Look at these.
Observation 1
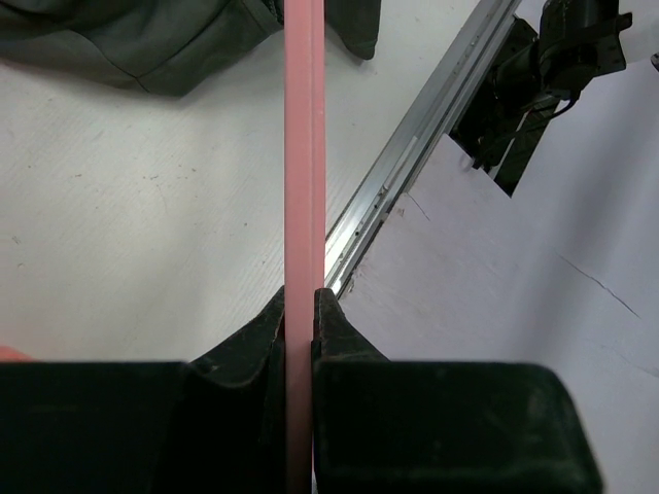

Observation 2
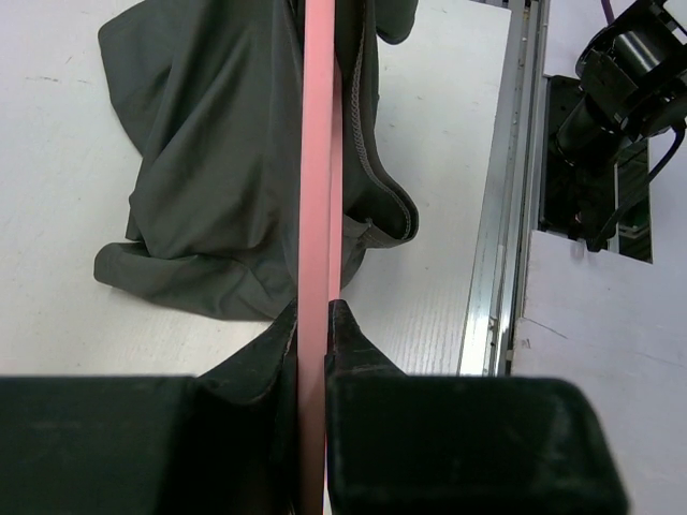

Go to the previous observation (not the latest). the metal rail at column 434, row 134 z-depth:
455mm.
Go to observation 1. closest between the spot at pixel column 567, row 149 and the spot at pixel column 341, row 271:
The spot at pixel column 341, row 271.
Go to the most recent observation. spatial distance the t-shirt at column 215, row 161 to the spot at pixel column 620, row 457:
398mm.
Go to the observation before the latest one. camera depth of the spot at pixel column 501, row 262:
474mm.
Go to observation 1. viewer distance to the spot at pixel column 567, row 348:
504mm.
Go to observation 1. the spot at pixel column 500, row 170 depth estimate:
487mm.
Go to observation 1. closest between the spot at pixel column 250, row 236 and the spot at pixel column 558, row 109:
The spot at pixel column 250, row 236.
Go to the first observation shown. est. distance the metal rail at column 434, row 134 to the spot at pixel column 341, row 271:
194mm.
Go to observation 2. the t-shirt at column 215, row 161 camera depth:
347mm.
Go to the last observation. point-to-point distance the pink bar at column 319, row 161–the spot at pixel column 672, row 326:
416mm.
